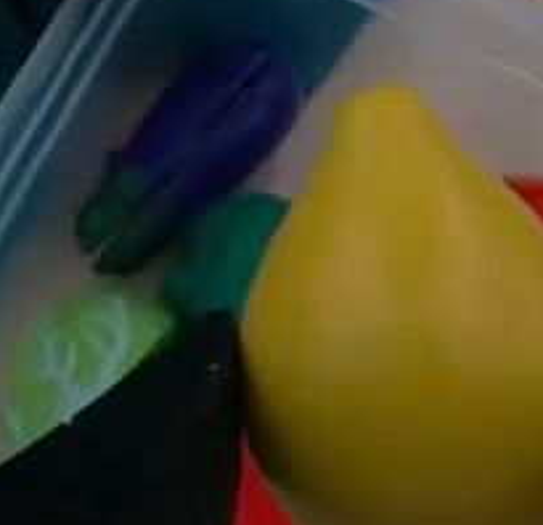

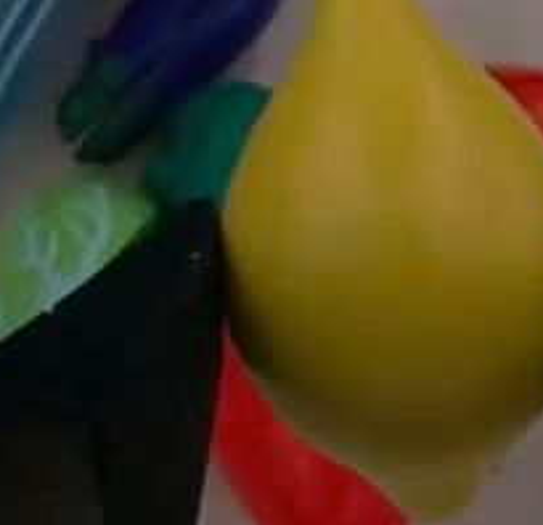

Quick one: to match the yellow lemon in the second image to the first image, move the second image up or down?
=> Down.
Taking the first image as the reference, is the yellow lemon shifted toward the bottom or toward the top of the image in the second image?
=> Toward the top.
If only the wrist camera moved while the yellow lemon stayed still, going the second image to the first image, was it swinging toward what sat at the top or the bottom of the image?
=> The top.
